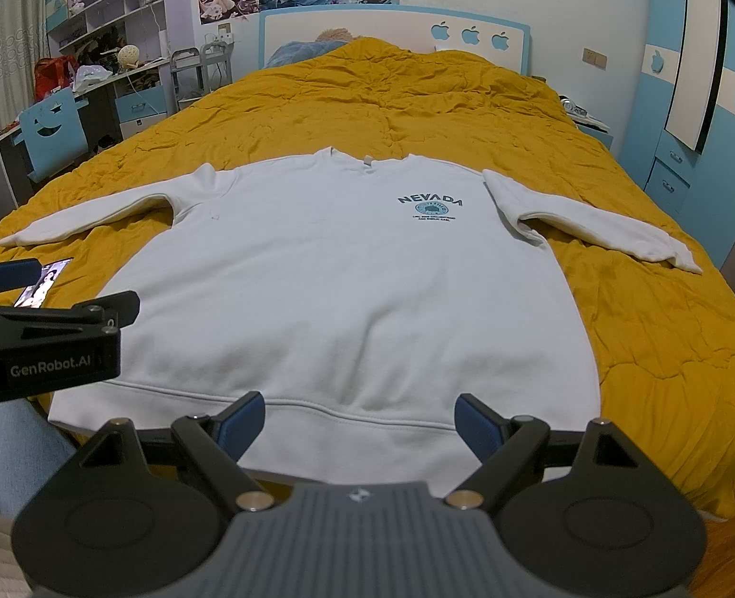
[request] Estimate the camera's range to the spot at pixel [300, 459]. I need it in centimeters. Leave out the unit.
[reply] 19.3
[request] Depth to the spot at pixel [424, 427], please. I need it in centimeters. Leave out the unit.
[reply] 21.6
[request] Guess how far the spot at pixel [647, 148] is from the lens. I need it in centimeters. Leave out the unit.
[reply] 149.8
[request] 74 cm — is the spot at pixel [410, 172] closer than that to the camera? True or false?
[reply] true
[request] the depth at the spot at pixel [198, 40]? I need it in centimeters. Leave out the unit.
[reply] 170.8
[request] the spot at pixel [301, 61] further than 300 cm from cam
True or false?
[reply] false
